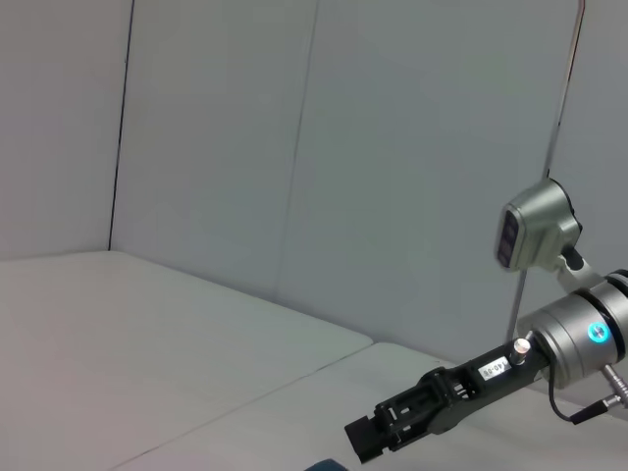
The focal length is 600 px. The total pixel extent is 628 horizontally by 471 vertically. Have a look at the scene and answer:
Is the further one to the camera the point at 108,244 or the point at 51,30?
the point at 108,244

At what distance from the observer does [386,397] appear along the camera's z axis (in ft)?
2.263

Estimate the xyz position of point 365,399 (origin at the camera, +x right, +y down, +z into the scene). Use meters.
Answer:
(0.065, 0.181, 0.675)

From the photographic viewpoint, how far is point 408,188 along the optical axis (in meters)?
0.850

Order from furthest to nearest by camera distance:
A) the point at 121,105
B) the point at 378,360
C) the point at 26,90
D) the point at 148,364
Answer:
the point at 121,105 → the point at 26,90 → the point at 378,360 → the point at 148,364

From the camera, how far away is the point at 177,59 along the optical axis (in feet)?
3.460

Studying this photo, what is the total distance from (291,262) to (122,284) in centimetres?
27.3

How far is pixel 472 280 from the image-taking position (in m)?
0.817

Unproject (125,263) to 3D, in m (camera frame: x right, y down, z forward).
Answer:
(-0.330, 0.043, 1.086)

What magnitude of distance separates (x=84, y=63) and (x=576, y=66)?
77.9cm

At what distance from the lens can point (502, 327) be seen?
0.804 meters

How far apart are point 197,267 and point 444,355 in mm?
469

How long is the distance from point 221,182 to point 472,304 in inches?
18.57

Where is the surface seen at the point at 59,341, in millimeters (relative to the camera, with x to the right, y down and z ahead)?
(-287, 119, 697)

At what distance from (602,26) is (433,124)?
227 mm

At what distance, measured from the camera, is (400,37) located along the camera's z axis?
83.3cm

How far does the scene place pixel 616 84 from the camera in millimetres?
694

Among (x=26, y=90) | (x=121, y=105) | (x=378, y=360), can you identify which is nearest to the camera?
(x=378, y=360)

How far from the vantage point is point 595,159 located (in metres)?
0.716

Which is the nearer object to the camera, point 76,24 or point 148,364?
point 148,364

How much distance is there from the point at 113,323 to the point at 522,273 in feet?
1.758

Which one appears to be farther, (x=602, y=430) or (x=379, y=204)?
(x=379, y=204)

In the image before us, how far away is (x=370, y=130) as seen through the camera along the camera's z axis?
0.873 metres
